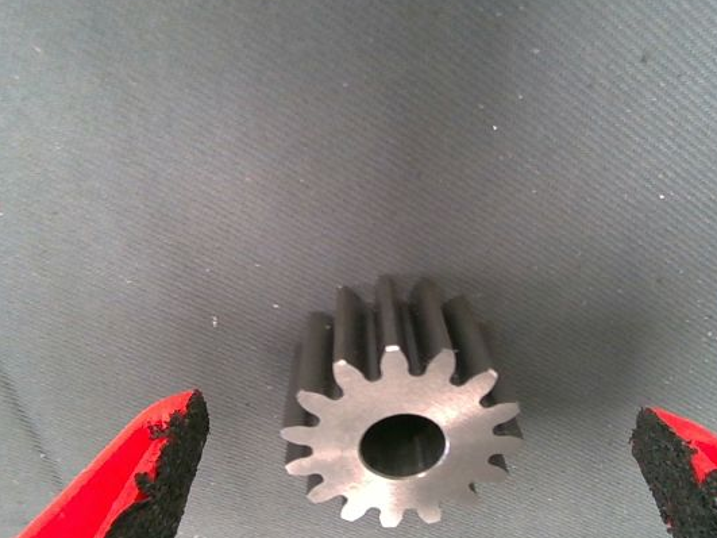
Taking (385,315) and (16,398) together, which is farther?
(16,398)

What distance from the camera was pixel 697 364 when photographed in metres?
0.110

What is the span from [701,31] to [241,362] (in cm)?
9.9

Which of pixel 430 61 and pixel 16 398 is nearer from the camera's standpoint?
pixel 430 61

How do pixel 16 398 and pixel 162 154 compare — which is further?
pixel 16 398

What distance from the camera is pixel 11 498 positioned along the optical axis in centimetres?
12.1

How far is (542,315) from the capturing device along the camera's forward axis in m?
0.103

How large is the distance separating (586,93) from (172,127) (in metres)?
0.067

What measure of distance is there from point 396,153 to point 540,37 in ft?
0.093

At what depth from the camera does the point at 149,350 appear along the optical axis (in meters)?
0.104

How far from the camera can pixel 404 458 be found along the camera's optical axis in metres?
0.091

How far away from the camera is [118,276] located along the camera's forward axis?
0.097m

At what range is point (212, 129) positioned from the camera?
0.086m

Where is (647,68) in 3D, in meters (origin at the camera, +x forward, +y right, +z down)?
(0.084, 0.047, -0.032)

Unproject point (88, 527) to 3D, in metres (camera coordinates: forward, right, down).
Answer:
(0.063, -0.033, 0.031)

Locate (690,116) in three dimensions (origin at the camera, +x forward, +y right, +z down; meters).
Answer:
(0.088, 0.056, -0.026)

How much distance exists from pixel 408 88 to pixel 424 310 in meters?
0.036

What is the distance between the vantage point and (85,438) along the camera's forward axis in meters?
0.113

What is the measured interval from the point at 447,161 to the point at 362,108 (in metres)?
0.017

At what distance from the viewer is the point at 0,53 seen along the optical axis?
0.264ft
